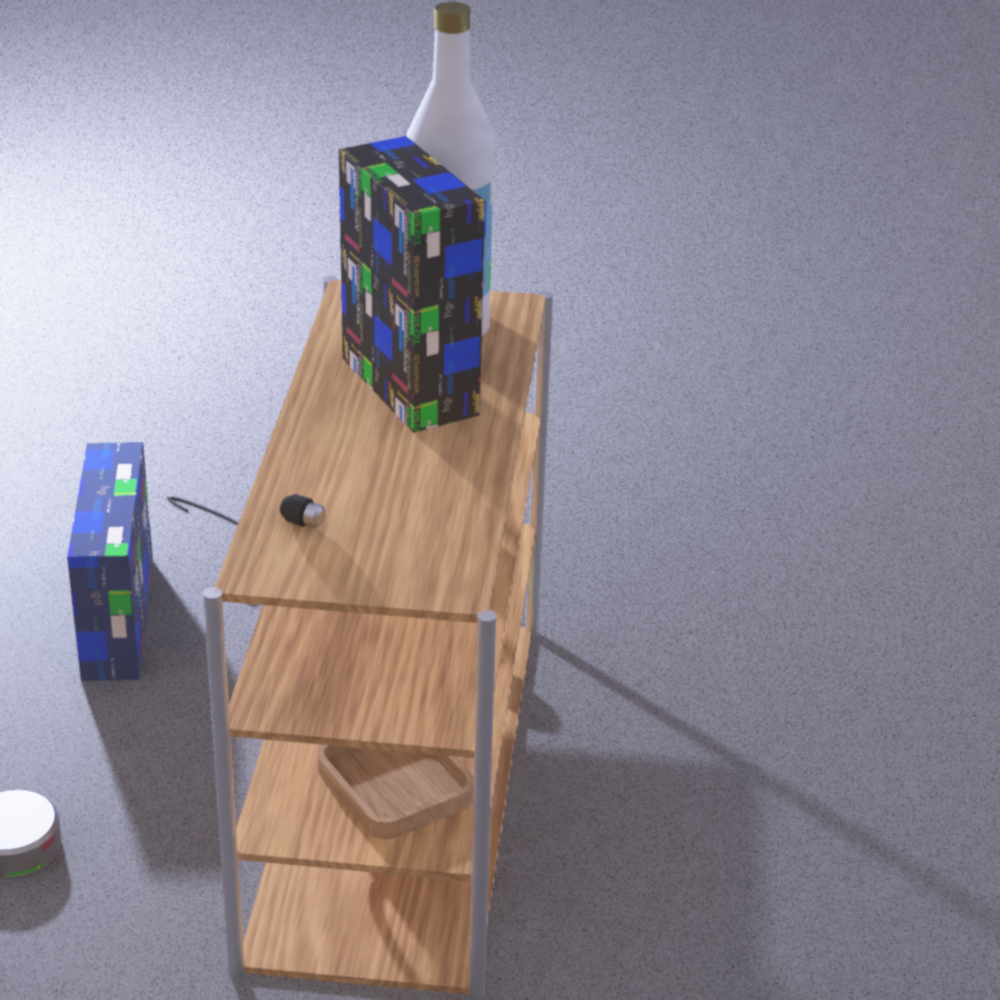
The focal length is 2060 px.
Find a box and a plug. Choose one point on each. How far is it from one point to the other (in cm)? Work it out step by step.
Box: at (111, 561), depth ≈ 200.9 cm
Plug: at (302, 511), depth ≈ 160.8 cm
Offset in the image plane ≈ 23.0 cm
Depth offset = 200.9 − 160.8 = 40.1 cm
Distance = √(offset in the image plane² + depth offset²) = √(23.0² + 40.1²) = 46.2 cm
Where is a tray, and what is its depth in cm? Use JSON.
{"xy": [395, 787], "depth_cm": 175.6}
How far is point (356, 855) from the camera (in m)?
1.691
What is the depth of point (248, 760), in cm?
199.5
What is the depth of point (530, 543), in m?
2.068
